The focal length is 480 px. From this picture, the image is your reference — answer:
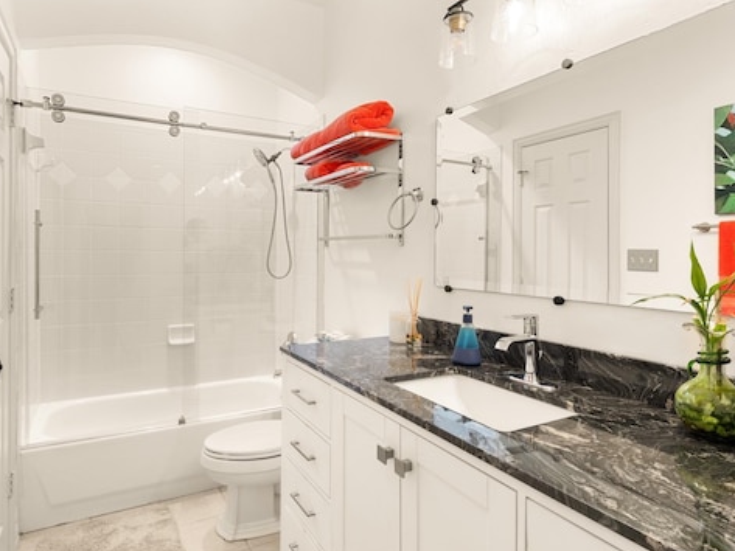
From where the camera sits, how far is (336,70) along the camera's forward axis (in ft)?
8.73

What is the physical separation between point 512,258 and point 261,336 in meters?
1.95

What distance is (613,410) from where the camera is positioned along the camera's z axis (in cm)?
120

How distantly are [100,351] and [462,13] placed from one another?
2.70m

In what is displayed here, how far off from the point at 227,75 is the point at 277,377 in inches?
85.0

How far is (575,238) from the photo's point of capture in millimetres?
1432

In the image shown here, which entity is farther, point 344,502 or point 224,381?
point 224,381

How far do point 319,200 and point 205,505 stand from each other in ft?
5.64

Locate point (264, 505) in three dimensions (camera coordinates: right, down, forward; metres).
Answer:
(-0.47, 1.05, 2.24)

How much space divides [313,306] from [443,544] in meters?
2.00

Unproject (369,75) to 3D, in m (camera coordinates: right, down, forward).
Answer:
(0.01, -1.00, 2.37)

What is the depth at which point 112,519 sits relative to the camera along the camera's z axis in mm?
2272

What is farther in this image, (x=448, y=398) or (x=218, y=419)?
(x=218, y=419)

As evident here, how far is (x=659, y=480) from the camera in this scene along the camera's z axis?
0.83 m

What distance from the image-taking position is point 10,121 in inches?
74.3

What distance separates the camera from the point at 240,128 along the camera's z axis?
291cm

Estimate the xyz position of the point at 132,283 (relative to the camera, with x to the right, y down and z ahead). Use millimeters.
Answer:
(-1469, 47, 2946)

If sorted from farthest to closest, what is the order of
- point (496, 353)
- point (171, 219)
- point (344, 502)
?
point (171, 219), point (496, 353), point (344, 502)

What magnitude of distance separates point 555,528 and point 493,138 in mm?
1245

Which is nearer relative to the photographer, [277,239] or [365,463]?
[365,463]

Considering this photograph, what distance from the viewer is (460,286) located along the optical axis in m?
1.86

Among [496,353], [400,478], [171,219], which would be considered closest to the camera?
[400,478]

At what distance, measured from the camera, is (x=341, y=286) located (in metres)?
2.66
